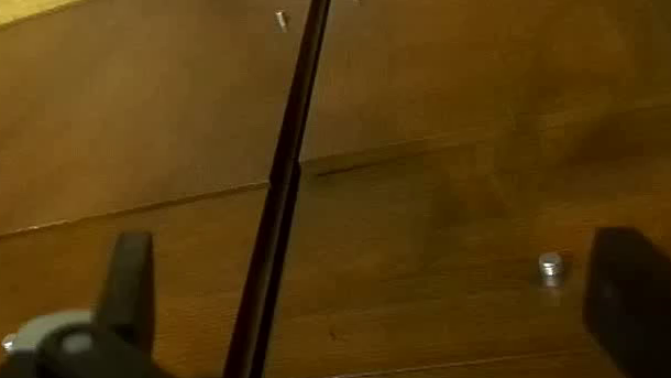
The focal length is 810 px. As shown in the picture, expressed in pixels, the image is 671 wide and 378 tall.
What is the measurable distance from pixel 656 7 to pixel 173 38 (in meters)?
0.580

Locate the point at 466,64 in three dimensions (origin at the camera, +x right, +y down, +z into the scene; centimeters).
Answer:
(11.4, -11.1, 73.8)

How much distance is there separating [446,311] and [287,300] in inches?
4.31

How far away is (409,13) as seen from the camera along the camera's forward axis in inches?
33.96

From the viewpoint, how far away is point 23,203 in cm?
77.4

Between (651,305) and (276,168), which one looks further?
(276,168)

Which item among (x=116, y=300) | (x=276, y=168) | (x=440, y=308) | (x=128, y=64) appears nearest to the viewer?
(x=116, y=300)

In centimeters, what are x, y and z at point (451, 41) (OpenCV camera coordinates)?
(10.7, -14.0, 78.4)

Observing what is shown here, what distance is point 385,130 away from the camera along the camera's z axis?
2.207ft

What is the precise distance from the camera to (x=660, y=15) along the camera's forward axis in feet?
2.326

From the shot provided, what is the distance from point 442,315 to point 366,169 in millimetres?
182

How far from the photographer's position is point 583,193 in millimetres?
553

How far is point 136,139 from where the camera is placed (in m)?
0.819

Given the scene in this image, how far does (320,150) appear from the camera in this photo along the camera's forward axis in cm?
66.9

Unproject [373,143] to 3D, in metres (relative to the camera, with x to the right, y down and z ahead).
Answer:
(0.029, -0.036, 0.658)

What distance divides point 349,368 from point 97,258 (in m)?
0.271

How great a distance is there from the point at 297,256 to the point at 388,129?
0.495ft

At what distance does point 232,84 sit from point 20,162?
253mm

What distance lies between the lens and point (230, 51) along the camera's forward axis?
94.7cm

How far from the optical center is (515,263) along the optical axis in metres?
0.516

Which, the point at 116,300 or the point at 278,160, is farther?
the point at 278,160

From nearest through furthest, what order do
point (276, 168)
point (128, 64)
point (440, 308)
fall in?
point (440, 308) < point (276, 168) < point (128, 64)

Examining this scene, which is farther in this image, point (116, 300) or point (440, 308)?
point (440, 308)
